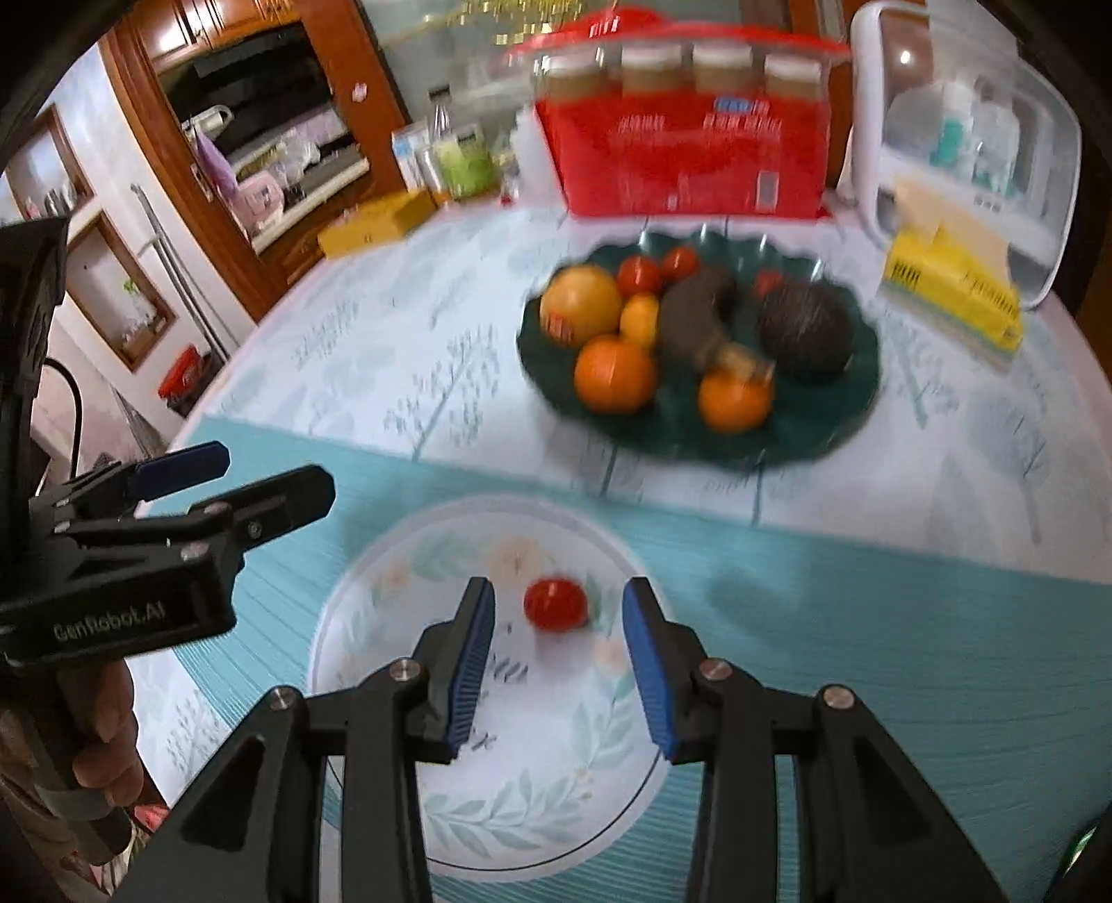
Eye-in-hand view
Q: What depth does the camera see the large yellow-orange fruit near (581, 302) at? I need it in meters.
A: 0.244 m.
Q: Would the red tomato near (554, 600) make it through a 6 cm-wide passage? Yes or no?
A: Yes.
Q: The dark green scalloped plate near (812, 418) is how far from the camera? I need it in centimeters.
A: 19.7 cm.
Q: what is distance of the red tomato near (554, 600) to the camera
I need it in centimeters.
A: 17.2 cm.
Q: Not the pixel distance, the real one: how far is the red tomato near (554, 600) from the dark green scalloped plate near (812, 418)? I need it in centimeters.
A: 16.3 cm.
